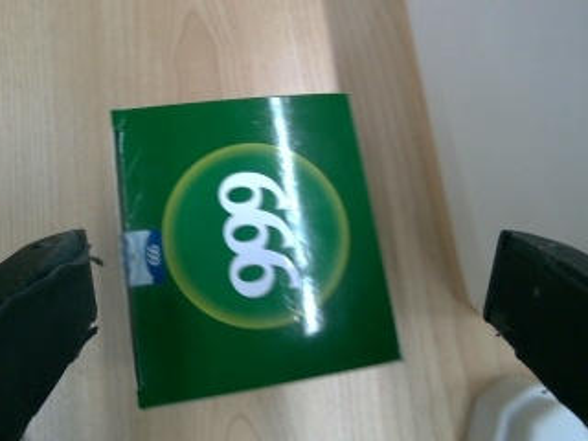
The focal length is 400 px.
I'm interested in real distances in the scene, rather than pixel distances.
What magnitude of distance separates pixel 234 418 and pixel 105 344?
0.065m

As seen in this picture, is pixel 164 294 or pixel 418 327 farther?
pixel 418 327

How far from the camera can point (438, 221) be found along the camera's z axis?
0.214 meters

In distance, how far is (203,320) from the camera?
0.107m

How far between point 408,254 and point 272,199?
112 mm

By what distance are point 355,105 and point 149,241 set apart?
147mm

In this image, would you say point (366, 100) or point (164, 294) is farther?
point (366, 100)

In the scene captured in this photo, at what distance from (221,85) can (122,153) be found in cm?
10.5

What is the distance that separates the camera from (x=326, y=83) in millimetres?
217

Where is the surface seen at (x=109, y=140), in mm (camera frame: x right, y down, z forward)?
(-89, -39, 185)

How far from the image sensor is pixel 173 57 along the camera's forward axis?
201mm

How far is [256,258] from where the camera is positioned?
113mm

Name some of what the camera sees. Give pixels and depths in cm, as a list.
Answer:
- box (254, 248): 11.4 cm

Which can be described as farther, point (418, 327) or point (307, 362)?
point (418, 327)

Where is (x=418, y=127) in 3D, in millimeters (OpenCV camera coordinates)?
(67, -50, 224)

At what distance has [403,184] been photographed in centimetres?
21.4

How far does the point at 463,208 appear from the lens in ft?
0.665

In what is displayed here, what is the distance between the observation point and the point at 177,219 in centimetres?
11.1
